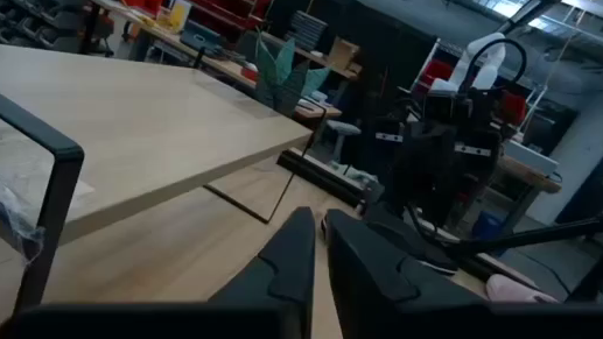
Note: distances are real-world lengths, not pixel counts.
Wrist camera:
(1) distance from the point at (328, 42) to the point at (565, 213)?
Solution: That's roughly 3.08 m.
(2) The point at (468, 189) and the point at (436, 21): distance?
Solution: Close to 3.93 m.
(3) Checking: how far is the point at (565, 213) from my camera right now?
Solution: I'd say 4.05 m.
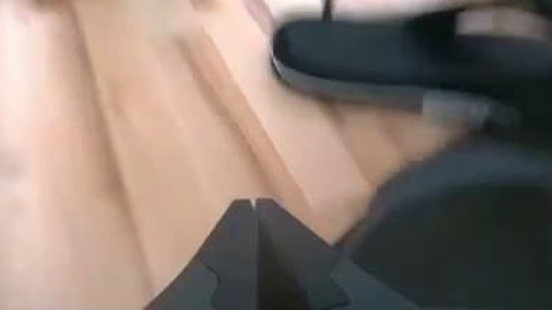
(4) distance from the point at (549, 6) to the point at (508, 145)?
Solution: That's roughly 0.25 m.
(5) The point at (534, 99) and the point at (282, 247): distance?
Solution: Close to 0.28 m.
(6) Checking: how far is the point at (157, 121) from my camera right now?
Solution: I'd say 0.29 m.
